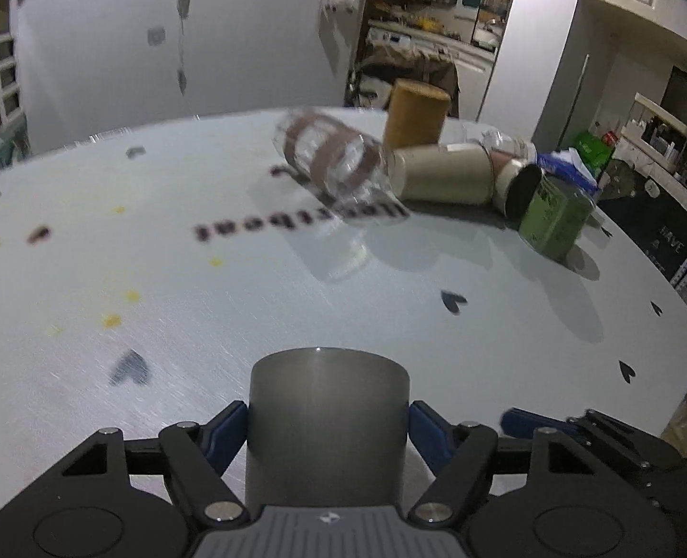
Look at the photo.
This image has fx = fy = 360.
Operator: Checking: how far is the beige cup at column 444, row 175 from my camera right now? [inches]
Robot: 14.4 inches
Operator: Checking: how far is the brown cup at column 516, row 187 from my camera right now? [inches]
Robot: 14.8 inches
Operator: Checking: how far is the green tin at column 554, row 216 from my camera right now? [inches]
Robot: 13.6 inches
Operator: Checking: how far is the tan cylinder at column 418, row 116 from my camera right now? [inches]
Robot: 15.0 inches
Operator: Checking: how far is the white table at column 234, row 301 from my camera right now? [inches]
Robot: 9.9 inches
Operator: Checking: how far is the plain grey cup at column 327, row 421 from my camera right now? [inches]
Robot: 4.4 inches
